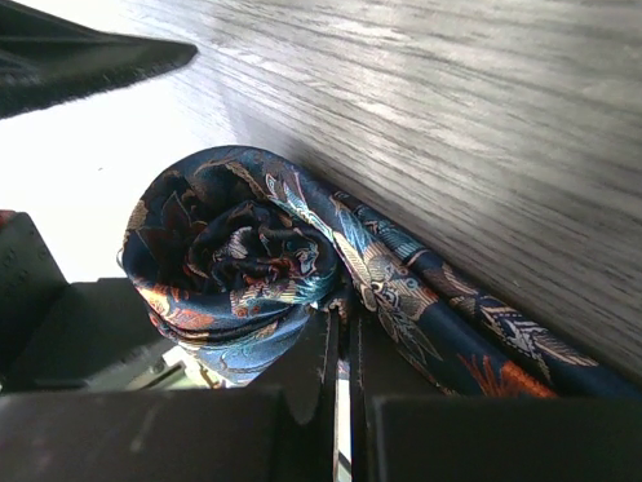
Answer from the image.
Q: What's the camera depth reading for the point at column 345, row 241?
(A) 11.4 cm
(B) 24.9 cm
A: (A)
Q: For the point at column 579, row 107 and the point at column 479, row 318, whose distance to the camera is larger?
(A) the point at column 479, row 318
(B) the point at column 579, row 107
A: (A)
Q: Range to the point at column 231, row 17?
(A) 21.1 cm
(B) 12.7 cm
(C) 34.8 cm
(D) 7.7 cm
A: (B)
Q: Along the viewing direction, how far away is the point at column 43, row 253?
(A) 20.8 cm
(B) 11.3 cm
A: (A)
